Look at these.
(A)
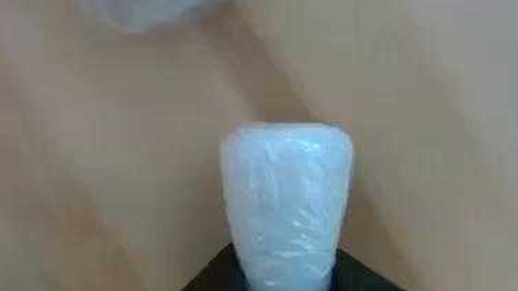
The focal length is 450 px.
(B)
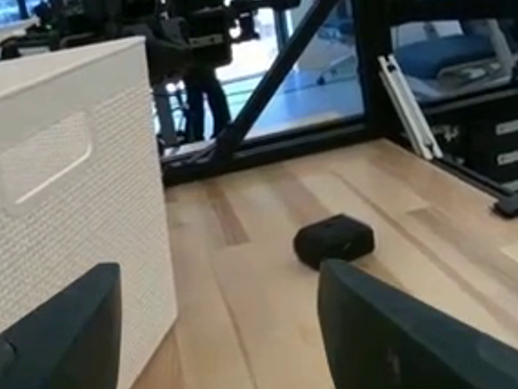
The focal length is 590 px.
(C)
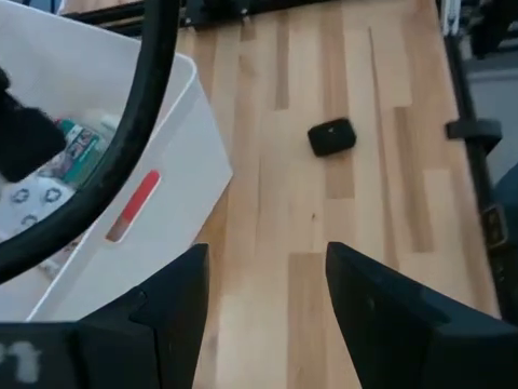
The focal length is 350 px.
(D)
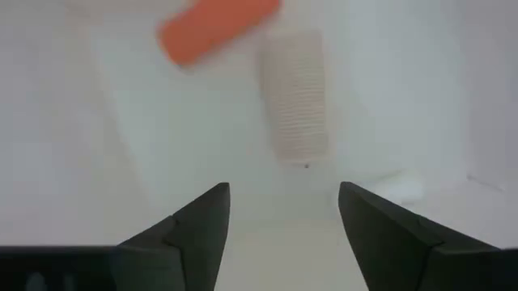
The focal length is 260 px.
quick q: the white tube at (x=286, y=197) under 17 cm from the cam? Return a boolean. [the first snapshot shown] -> True
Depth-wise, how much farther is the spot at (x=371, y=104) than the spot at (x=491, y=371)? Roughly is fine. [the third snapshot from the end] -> 74 cm.
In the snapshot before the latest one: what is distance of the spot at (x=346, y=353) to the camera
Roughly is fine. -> 41 cm.
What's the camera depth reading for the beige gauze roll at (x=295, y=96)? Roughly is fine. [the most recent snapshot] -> 22 cm.
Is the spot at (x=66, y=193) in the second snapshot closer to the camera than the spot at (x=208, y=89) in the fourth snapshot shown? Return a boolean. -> False
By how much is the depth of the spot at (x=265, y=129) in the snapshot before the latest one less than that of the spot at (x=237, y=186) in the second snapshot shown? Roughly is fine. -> 19 cm.
